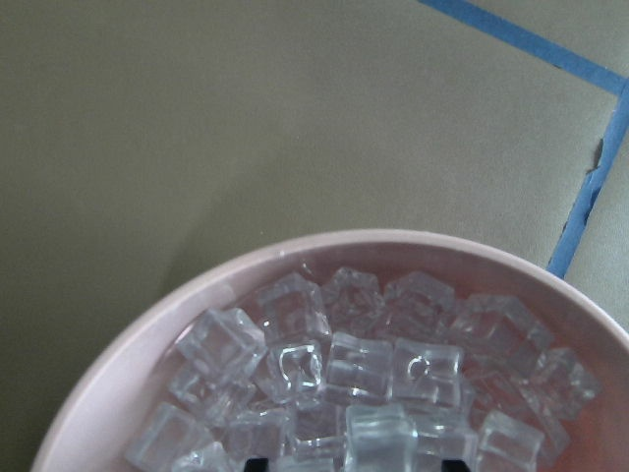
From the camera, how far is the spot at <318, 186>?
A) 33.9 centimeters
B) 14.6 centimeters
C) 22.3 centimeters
C) 22.3 centimeters

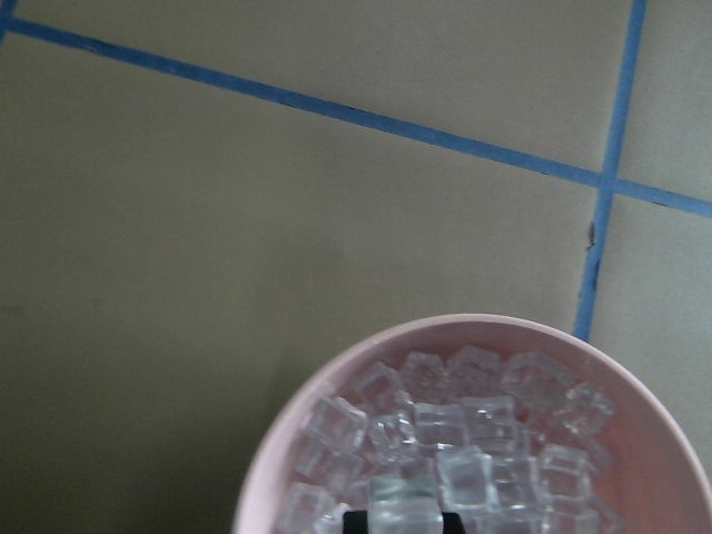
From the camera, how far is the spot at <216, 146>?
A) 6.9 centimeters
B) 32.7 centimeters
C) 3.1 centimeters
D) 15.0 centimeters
B) 32.7 centimeters

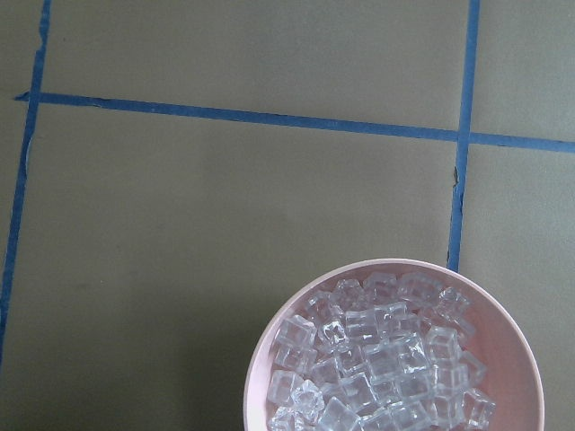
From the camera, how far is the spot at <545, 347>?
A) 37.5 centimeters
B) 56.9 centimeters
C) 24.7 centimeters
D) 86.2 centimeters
A) 37.5 centimeters

